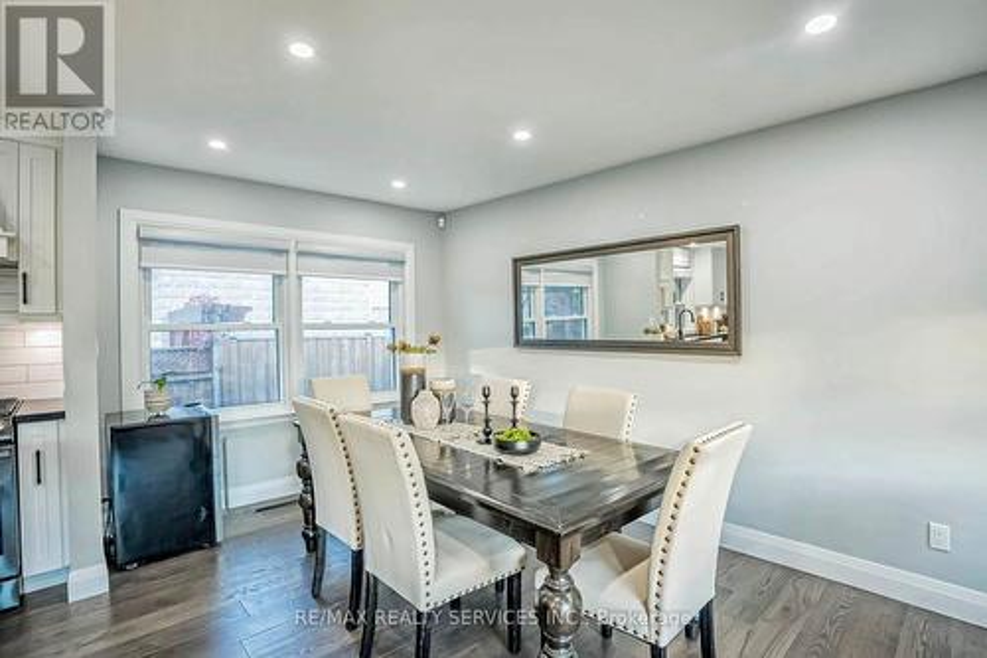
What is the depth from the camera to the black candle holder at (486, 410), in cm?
269.3
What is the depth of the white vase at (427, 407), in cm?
292.0
